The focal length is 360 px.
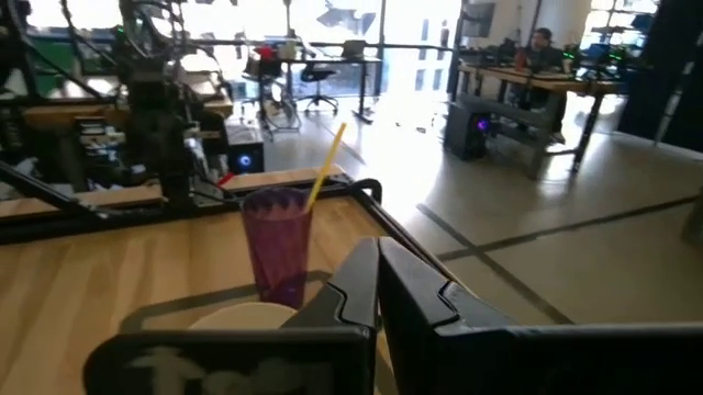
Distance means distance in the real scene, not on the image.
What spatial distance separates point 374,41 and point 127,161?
467.8 cm

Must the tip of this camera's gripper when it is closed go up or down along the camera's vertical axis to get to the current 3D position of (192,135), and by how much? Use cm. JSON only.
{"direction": "up", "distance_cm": 10.3}

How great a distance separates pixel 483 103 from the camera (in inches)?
133.83

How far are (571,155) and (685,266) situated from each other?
1.780 m

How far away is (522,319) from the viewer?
1.593m

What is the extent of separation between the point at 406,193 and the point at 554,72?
1.839m

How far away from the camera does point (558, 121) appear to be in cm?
307.1

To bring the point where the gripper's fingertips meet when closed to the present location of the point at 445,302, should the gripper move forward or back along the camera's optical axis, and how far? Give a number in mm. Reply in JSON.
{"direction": "back", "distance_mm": 43}

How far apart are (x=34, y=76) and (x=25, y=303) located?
143.2cm

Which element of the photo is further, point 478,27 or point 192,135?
point 478,27

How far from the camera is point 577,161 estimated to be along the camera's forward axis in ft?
10.851

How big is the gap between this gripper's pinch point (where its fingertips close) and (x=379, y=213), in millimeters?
617

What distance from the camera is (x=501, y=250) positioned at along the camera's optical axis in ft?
6.852

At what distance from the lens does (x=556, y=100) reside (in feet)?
9.474

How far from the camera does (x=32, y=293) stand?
0.495 m

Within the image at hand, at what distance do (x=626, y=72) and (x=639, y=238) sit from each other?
2.383m

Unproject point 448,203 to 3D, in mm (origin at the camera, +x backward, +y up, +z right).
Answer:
(-2625, -71, 732)

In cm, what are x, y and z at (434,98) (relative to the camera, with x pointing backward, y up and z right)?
(-470.2, 126.5, 112.6)

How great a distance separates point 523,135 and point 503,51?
0.912m

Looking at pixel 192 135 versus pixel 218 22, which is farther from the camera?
pixel 218 22

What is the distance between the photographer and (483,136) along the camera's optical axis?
3.427 meters

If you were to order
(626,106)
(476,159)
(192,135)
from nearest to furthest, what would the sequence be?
(192,135) → (476,159) → (626,106)

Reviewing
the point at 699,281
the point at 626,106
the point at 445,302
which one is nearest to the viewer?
the point at 445,302

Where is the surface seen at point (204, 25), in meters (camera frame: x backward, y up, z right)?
(-4.082, 1.942, -1.667)

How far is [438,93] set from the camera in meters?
4.780

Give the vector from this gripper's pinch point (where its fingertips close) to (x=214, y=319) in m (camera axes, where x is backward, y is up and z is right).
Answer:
(-0.267, -0.115, -0.153)

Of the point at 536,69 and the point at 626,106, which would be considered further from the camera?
the point at 626,106
